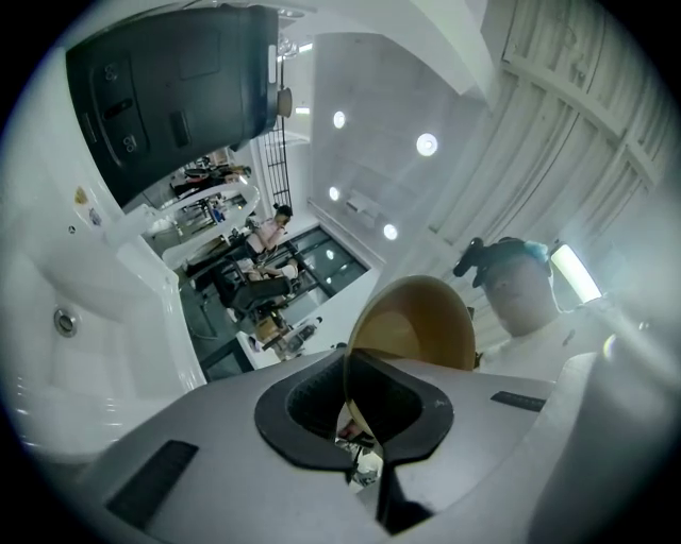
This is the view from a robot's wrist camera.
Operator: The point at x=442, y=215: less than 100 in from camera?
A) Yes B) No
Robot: A)
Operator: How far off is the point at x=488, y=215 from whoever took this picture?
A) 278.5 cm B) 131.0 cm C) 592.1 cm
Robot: B)
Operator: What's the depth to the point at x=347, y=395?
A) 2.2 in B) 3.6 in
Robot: B)
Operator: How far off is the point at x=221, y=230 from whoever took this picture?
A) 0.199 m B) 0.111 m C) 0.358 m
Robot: A)
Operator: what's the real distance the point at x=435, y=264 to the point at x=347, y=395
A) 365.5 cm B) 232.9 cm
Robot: B)
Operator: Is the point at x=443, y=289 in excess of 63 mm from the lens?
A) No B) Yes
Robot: B)
